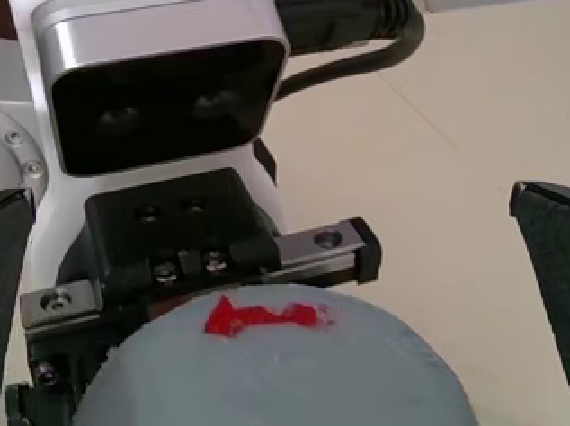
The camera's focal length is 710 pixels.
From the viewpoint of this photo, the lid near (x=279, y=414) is 8.2 centimeters away.
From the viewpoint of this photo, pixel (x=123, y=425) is 8.2 centimeters away.
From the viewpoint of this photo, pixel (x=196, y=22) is 11.6 centimeters away.
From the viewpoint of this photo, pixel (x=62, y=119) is 12.0 centimeters away.
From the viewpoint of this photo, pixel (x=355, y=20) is 15.0 centimeters away.
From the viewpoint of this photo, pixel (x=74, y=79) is 11.0 centimeters away.
